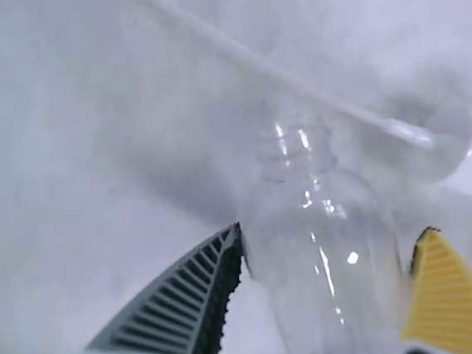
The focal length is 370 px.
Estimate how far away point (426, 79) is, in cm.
11.4
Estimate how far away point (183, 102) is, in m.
0.115
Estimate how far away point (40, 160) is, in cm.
12.0
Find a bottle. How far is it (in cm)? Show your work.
Position in the image: (319, 242)
Endpoints: (245, 250), (393, 231)
Size in pixels = √((393 - 245)² + (250 - 231)²) = 149 px
Actual size ≈ 5.0 cm
Distance from the camera = focal length · actual size / size in pixels = 370 · 5.0 / 149 = 12.4 cm
